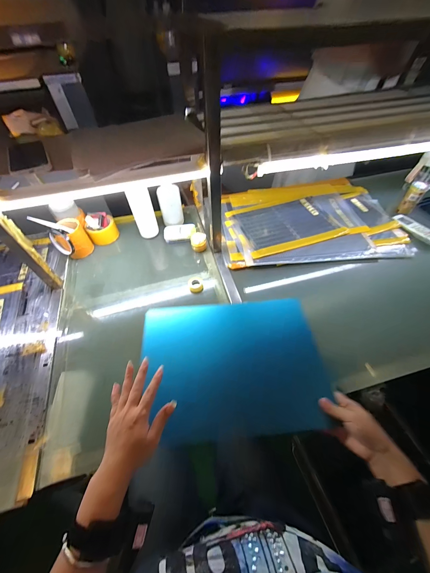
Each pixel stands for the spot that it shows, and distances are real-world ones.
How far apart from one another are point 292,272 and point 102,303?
0.601 metres

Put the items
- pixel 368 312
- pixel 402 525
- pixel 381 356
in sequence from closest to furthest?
pixel 402 525 < pixel 381 356 < pixel 368 312

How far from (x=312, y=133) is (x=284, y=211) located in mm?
314

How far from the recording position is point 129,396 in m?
0.405

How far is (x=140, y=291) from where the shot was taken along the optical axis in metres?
0.697

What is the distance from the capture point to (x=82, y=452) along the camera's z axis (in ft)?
1.535

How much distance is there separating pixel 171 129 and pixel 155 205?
22.8cm

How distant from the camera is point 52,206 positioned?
713 millimetres

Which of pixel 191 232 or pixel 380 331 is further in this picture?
pixel 191 232

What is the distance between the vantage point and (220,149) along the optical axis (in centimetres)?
52.0

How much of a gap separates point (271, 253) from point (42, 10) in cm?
182.4

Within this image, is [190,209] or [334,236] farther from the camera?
[190,209]

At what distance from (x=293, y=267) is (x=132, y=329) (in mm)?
534

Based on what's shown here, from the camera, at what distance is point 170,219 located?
832 millimetres

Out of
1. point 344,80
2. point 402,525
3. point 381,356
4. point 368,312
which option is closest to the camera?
point 402,525

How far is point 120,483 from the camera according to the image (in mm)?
327

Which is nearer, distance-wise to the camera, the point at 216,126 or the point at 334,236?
the point at 216,126

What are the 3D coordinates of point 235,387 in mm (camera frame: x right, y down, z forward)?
(48, 231, 532)

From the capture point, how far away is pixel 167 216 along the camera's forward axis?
825 mm

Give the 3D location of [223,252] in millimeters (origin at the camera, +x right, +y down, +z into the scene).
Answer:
(27, -111, 763)

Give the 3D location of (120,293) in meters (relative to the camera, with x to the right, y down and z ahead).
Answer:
(-0.280, 0.022, 0.688)

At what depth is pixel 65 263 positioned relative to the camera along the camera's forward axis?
0.748m

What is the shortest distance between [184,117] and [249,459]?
0.901 m
